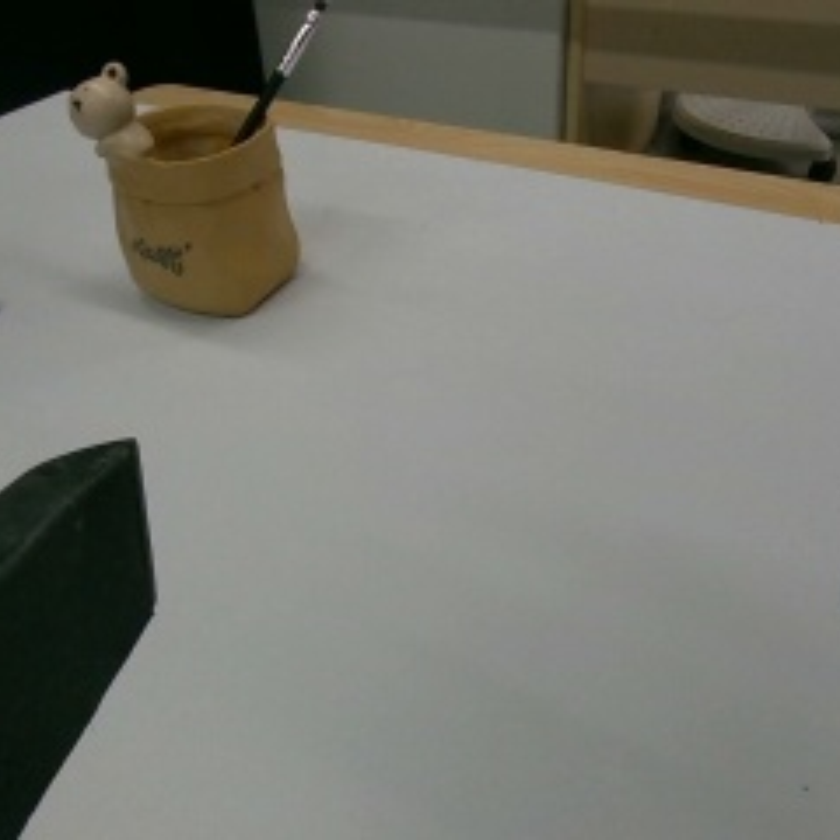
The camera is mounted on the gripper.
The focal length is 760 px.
The real width of the tan cup is roughly 78mm.
The tan cup lies at roughly 329mm from the camera.
